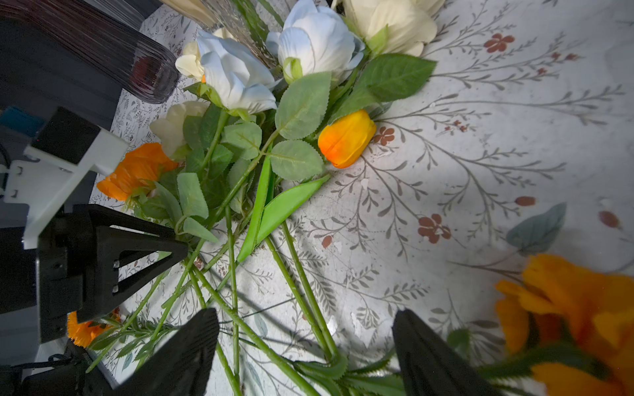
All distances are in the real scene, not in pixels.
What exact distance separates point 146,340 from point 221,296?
0.519ft

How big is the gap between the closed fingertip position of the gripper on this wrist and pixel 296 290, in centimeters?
10.0

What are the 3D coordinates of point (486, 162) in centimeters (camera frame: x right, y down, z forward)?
(11.6, -1.9, 14.4)

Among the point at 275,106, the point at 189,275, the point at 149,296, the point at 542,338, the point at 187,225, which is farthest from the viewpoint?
the point at 149,296

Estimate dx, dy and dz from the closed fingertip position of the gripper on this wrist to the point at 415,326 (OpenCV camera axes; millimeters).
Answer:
(37, -7, -18)

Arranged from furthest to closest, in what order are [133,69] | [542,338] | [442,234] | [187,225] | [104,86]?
[104,86]
[133,69]
[187,225]
[442,234]
[542,338]

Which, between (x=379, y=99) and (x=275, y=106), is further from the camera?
(x=275, y=106)

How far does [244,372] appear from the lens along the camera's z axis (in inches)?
8.10

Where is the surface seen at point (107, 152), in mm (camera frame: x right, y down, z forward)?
(-150, -29, 166)

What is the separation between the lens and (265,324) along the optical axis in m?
0.204

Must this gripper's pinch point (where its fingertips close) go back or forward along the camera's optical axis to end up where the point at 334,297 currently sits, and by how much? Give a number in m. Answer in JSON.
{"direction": "forward", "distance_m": 0.082}

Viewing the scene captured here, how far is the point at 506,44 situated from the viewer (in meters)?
0.151

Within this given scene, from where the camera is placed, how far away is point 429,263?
148 millimetres

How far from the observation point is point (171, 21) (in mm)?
498

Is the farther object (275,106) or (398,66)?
(275,106)

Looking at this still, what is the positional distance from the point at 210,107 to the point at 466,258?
25.9cm

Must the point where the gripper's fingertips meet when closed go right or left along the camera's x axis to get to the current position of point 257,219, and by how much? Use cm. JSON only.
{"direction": "left", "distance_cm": 4.6}

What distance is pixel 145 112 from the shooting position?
470mm

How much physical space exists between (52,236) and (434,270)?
268 millimetres

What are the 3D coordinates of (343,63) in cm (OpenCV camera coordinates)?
(2.8, -9.4, 17.2)

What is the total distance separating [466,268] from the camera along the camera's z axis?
0.138 m

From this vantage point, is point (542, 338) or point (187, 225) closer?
point (542, 338)

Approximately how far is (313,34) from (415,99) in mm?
91

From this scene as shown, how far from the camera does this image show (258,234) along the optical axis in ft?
0.662

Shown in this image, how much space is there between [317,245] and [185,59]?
0.911ft

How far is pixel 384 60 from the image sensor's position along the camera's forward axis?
170 mm

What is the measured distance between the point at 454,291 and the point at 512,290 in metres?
0.028
